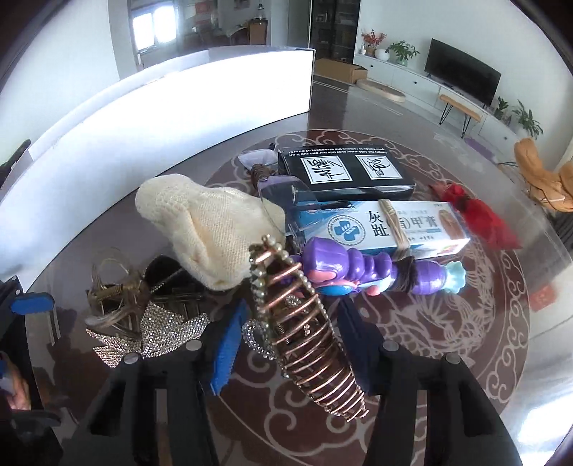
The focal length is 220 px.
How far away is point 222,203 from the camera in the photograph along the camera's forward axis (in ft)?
0.336

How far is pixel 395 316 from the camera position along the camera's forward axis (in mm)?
119

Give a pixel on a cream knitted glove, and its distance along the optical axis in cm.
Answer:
(211, 229), 9.5 cm

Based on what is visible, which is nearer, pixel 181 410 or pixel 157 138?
pixel 181 410

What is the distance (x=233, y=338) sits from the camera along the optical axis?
0.284ft

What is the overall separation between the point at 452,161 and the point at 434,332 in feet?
0.835

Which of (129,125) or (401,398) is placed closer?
(401,398)

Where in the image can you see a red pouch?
(480, 215)

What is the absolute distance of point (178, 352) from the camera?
6.9cm

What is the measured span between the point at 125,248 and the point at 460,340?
0.852 ft

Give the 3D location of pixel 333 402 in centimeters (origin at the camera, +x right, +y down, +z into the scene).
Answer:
(2.0, 7.0, 7.9)

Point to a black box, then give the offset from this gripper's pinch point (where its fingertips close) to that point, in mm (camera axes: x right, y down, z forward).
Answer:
(347, 172), offset (39, -87, 12)

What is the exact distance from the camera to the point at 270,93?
8.60 inches

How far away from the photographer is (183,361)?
65mm

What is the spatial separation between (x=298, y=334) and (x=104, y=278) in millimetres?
155

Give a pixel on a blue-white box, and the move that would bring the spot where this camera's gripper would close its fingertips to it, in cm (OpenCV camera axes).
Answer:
(408, 224), offset (7.7, -5.0, -0.2)

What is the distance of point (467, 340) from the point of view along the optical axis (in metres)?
0.106

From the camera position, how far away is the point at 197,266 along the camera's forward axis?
0.095 m

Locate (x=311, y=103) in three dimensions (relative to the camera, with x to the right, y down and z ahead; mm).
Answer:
(36, -228, 298)

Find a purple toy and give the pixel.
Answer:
[362,271]

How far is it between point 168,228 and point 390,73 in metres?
2.990
